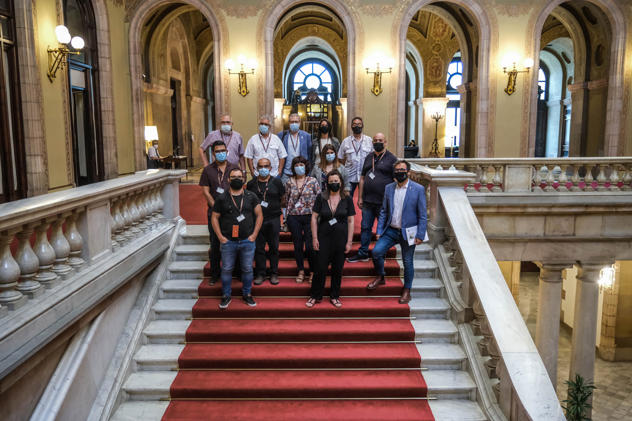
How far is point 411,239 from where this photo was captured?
5485 mm

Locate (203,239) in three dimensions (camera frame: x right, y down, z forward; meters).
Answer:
(-1.70, 0.44, 6.96)

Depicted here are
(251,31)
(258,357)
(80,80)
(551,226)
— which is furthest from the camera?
(251,31)

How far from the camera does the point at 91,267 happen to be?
14.9ft

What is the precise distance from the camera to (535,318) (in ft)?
50.2

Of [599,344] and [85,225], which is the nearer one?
[85,225]

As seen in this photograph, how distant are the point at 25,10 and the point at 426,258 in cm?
800

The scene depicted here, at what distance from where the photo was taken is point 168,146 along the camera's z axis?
18685 millimetres

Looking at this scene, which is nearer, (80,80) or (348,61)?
(80,80)

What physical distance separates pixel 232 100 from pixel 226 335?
9.10 meters

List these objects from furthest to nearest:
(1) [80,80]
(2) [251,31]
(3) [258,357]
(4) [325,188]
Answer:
(2) [251,31], (1) [80,80], (4) [325,188], (3) [258,357]

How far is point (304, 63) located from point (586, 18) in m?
22.8

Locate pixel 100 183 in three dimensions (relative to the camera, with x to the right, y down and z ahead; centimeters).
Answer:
(-259, -33, 550)

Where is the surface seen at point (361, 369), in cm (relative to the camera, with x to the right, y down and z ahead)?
(50, 174, 499)

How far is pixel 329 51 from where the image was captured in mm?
29284

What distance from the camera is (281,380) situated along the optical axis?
15.7 feet

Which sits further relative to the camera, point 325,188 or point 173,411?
point 325,188

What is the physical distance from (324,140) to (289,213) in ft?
4.94

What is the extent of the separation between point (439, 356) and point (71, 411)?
366 centimetres

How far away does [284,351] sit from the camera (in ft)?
16.8

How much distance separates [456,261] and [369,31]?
898 cm

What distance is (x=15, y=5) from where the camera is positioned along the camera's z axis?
26.0 ft

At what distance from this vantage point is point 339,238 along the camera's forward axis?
5.46 metres
